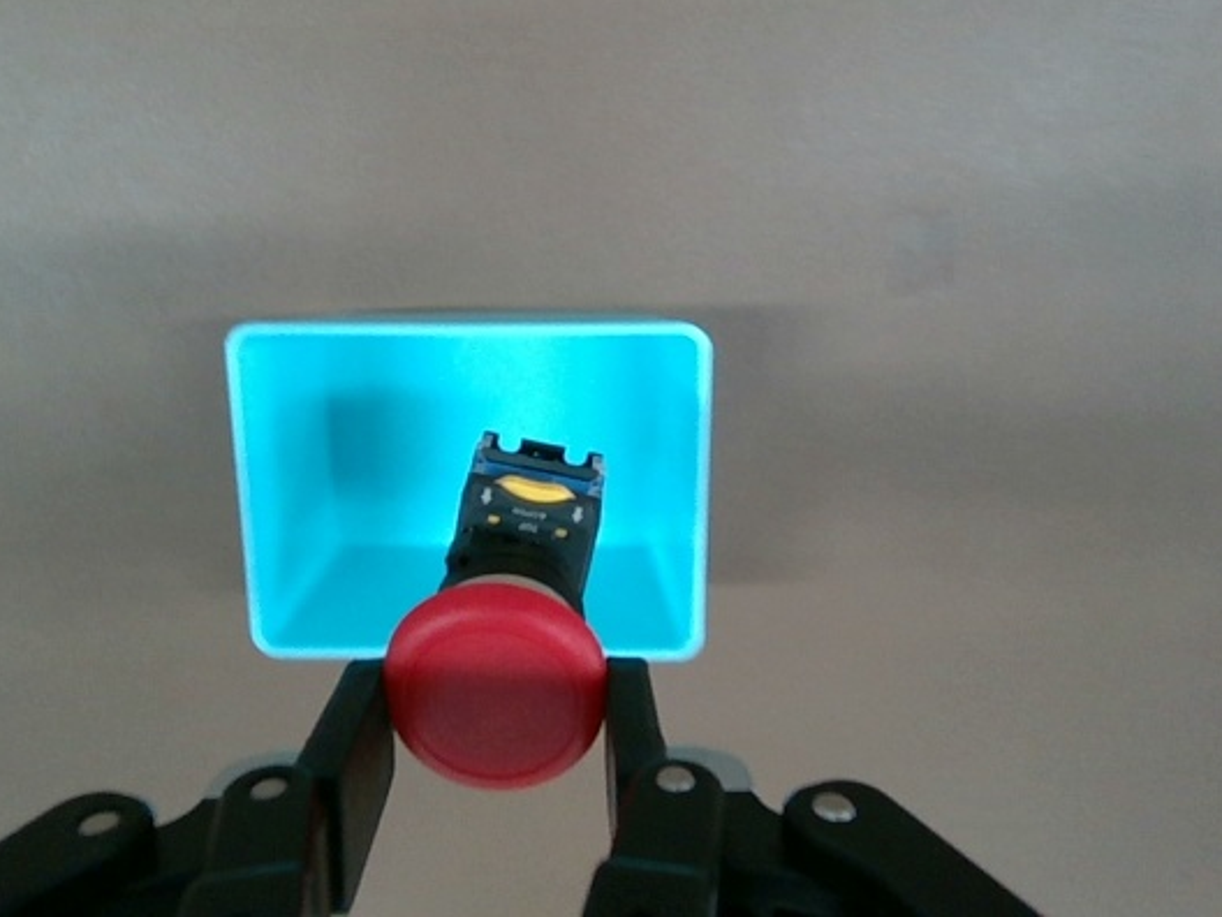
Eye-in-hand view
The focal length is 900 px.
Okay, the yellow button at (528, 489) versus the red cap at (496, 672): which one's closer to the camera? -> For the yellow button at (528, 489) versus the red cap at (496, 672), closer to the camera is the red cap.
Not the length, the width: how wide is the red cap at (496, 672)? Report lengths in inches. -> The breadth of the red cap at (496, 672) is about 1.4 inches.
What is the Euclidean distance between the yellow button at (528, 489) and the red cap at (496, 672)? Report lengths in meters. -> Between the yellow button at (528, 489) and the red cap at (496, 672), the distance is 0.045 meters.
